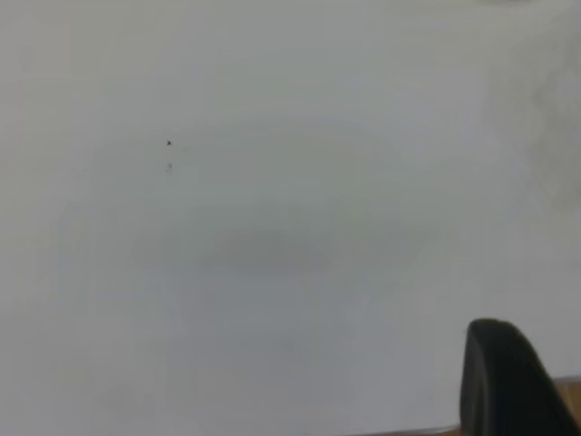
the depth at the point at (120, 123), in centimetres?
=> Depth: 56.6 cm.
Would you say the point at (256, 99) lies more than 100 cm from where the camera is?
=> no
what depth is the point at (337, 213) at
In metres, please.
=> Depth: 0.527 m.
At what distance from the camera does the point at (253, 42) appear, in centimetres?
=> The point at (253, 42) sits about 59.6 cm away.
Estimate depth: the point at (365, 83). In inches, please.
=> Somewhere near 22.7 in.
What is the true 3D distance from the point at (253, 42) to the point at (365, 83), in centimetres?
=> Around 10.3 cm, point to point.
